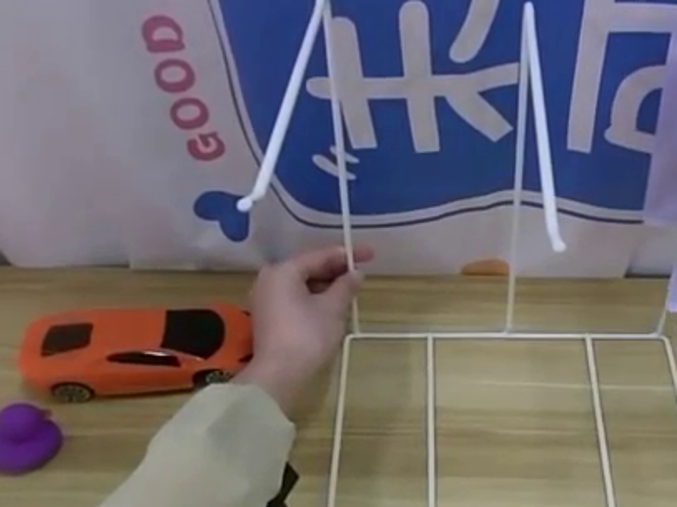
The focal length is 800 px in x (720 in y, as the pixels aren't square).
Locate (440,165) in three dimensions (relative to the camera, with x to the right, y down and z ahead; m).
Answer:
(0.072, -0.067, 0.571)

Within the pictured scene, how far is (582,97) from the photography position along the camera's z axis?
0.518 m

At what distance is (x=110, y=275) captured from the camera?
0.686m

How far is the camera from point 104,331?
1.983ft

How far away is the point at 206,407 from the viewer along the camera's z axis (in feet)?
1.384

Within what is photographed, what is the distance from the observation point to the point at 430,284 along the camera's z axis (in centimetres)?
66.3

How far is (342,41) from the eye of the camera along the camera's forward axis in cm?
48.6

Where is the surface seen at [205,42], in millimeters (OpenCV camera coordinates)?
(-79, -143, 556)

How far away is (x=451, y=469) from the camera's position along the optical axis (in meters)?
0.527

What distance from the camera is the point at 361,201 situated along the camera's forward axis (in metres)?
0.595

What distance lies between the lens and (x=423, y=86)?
0.513 metres
